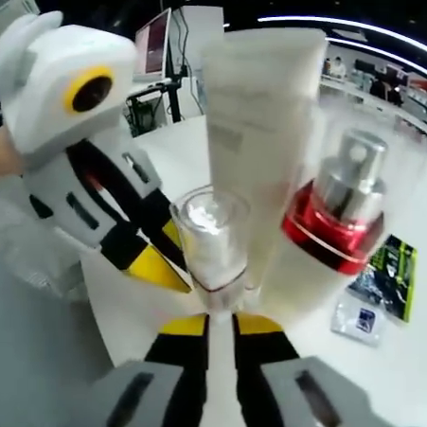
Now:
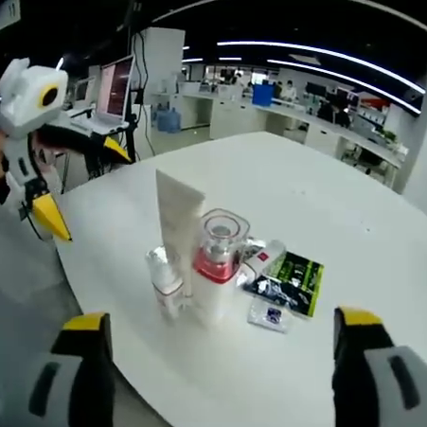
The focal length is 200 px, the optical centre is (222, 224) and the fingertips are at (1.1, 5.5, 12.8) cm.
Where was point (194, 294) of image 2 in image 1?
[269, 282]
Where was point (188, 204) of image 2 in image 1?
[284, 68]
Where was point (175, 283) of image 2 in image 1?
[233, 266]
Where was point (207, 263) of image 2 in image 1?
[320, 221]
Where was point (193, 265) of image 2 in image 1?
[284, 224]
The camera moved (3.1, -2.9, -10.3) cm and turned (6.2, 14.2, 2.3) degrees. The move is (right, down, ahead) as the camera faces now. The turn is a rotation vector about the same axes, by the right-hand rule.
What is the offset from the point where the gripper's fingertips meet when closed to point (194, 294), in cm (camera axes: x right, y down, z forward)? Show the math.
In image 1: (269, 282)
Lens distortion: too large to triangulate
Depth ≈ 20.5 cm
Right of the camera ≈ -3.0 cm
Down from the camera ≈ 7.6 cm
Offset = (right, down, depth) - fingertips = (-3.0, 7.6, 20.5) - (1.1, 5.5, 12.8) = (-4.1, 2.1, 7.7) cm
Between the fingers? no
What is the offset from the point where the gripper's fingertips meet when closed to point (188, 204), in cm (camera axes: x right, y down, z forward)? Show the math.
In image 1: (284, 68)
Lens distortion: too large to triangulate
Depth ≈ 15.8 cm
Right of the camera = (x - centre x) × depth / focal length = (188 - 222) × 15.8 / 200 = -2.7 cm
Down from the camera = (y - centre y) × depth / focal length = (204 - 224) × 15.8 / 200 = -1.6 cm
Offset = (right, down, depth) - fingertips = (-2.7, -1.6, 15.8) - (1.1, 5.5, 12.8) = (-3.8, -7.1, 3.0) cm
Between the fingers? no
